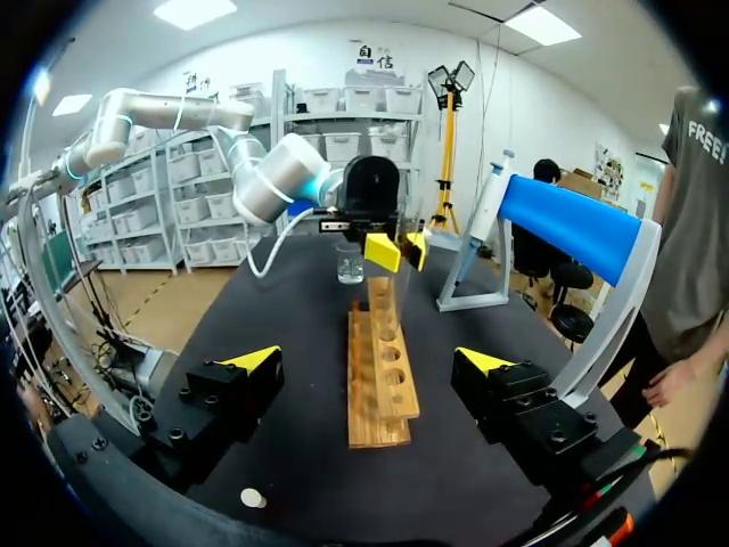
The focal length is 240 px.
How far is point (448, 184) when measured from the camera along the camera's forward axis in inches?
71.54

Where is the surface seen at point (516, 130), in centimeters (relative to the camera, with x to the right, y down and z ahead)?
(176.1, -163.1, 213.3)

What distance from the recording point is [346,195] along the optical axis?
0.284m

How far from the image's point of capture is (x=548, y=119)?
203.2 cm

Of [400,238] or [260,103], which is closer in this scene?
[400,238]

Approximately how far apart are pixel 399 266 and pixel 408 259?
0.049 ft

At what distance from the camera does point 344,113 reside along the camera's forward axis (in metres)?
1.573

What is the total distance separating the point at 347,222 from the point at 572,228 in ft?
0.848

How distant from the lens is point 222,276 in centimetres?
201.8

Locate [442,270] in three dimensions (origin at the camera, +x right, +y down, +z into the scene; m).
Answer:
(0.186, 0.009, 0.592)

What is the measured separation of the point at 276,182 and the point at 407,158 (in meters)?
2.061

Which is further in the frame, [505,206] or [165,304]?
[165,304]

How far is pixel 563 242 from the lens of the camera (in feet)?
0.650

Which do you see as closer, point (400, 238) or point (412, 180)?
point (400, 238)

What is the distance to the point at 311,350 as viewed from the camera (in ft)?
1.161

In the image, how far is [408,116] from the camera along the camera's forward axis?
5.292ft

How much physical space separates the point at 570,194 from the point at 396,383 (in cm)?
28.1
